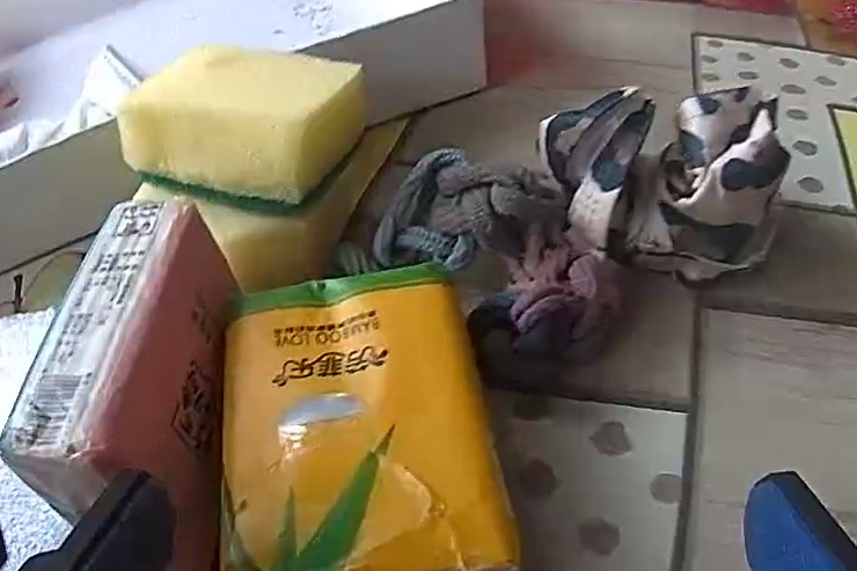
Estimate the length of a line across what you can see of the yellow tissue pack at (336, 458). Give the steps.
Physical size ≈ 4.9 cm
Opposite edges: (224, 475), (490, 437)
Size in pixels = √((490 − 224)² + (475 − 437)²) = 269 px
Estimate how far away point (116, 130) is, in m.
0.207
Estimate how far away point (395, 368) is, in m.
0.137
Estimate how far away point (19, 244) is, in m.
0.214
